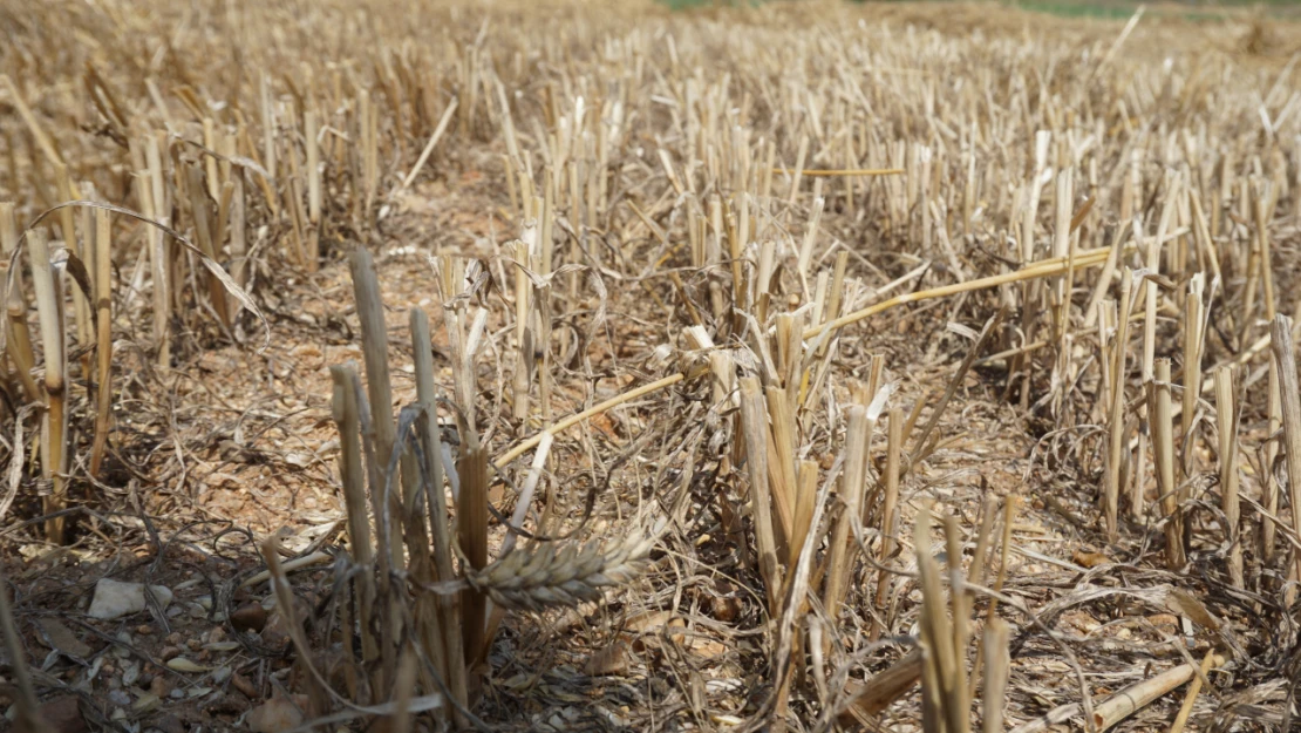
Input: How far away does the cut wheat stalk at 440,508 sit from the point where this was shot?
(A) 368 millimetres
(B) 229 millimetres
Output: A
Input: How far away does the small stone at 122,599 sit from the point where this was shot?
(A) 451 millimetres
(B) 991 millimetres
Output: A
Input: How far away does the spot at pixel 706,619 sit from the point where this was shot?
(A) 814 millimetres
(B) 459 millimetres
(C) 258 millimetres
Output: B
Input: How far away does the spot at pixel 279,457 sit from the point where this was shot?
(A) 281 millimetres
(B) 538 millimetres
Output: B
